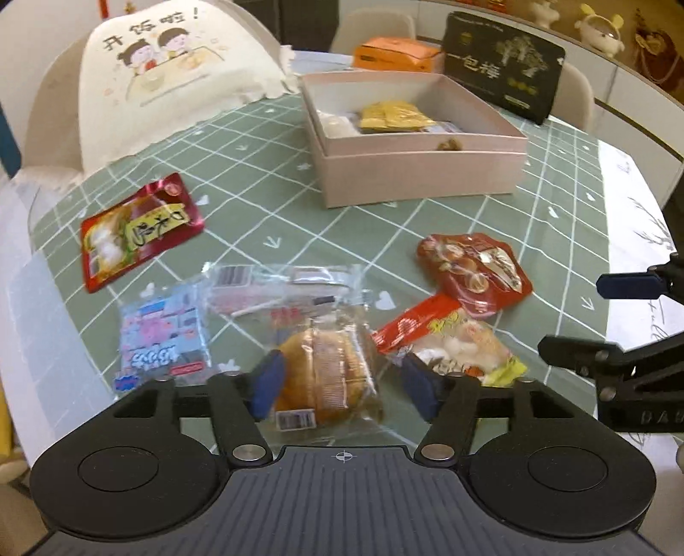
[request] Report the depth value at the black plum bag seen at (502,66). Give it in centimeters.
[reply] ~41.5 cm
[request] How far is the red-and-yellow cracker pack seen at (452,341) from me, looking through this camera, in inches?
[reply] ~6.8 in
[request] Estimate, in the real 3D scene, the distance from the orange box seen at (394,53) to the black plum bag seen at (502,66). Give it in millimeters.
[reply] ~195 mm
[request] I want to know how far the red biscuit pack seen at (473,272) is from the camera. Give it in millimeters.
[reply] ~207 mm
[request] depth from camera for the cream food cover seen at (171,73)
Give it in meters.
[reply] ~0.359 m
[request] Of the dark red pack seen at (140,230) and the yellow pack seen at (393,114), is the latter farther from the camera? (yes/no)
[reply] yes
